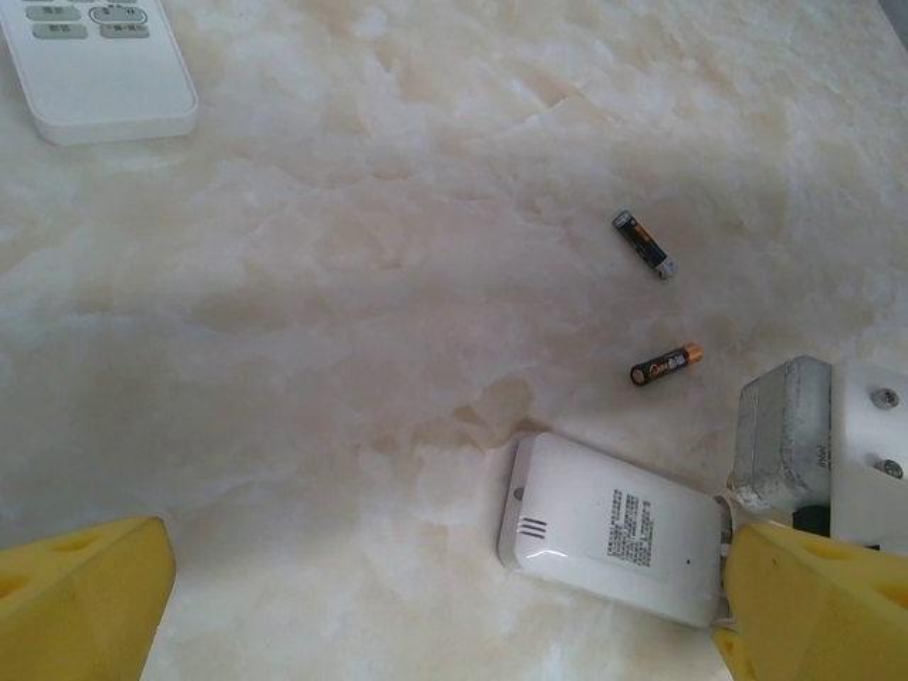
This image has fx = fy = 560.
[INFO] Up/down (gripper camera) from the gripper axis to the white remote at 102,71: up
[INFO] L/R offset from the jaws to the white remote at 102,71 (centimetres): left 12.5
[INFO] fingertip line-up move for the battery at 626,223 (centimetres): right 9.3 and up 0.1
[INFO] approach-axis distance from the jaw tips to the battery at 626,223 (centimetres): 22.4
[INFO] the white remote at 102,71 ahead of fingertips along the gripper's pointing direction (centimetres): 15.1
